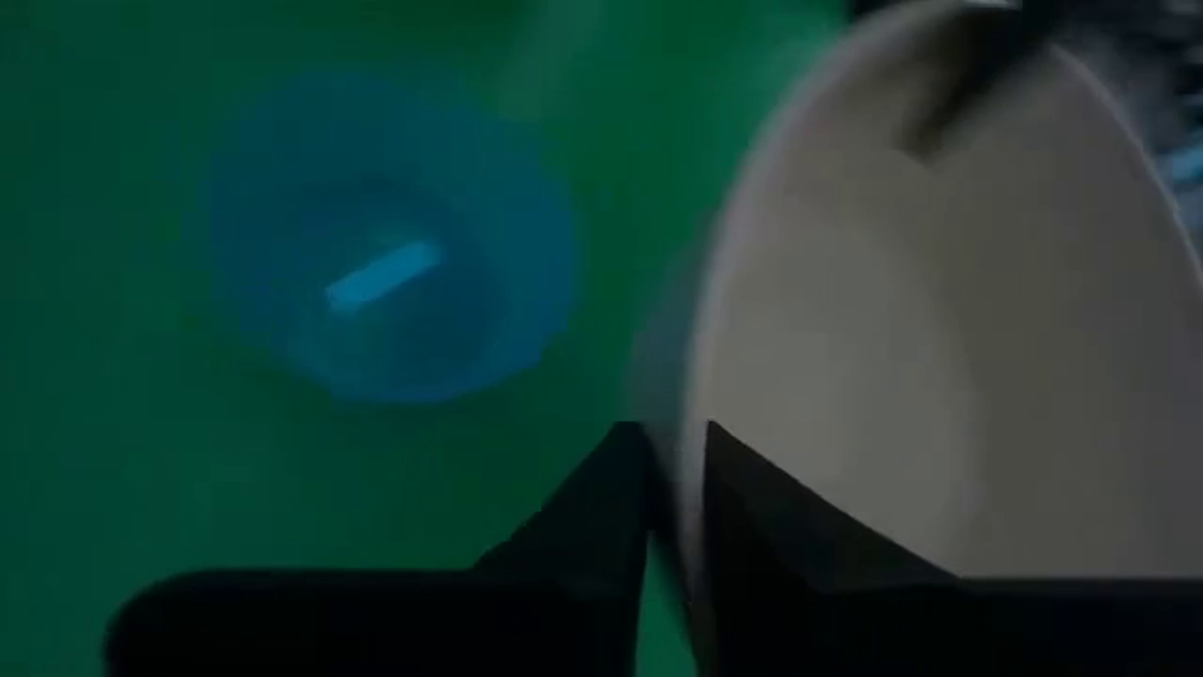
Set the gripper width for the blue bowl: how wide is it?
13.5 cm
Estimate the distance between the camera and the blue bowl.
23.6 cm
